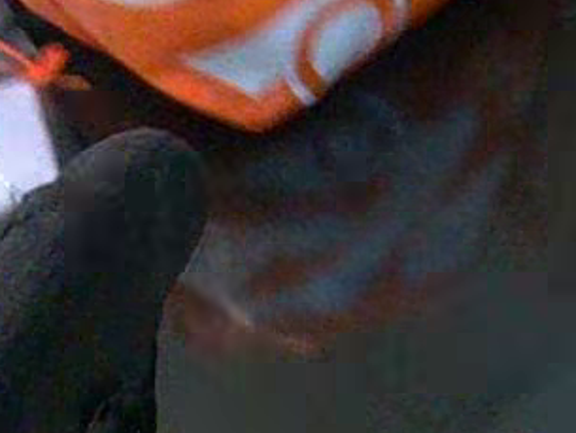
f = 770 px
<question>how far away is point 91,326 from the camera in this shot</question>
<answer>74 mm</answer>
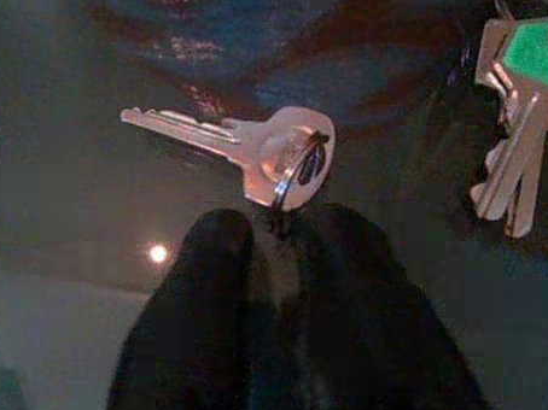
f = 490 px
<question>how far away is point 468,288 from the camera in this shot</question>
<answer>112 mm</answer>
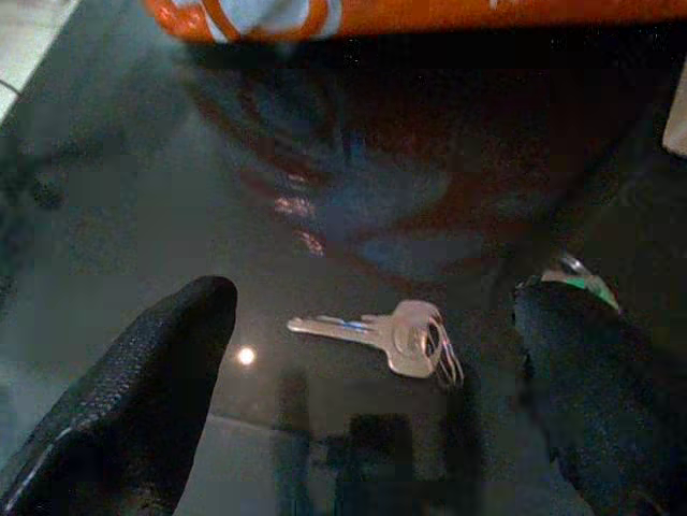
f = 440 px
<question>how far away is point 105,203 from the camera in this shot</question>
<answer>199 mm</answer>
